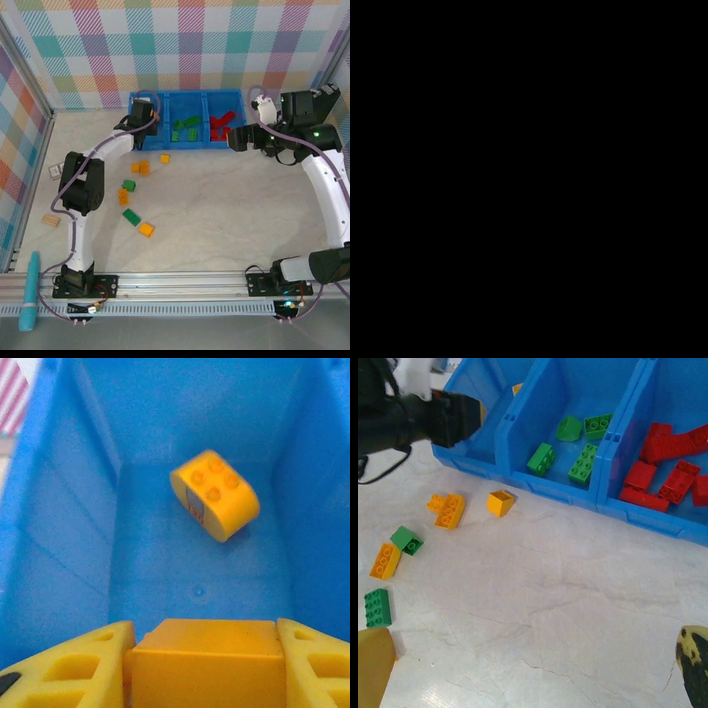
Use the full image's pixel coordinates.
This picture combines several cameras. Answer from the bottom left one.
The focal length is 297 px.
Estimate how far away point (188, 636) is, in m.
0.084
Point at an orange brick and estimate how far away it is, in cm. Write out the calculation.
Pixel: (205, 666)
Opposite edges: (129, 663), (284, 663)
Apparent size = 284 - 129 = 155 px
Actual size ≈ 3.7 cm
Depth = focal length · actual size / apparent size = 297 · 3.7 / 155 = 7.1 cm
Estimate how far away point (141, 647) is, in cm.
7.5
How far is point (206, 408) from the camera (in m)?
0.190
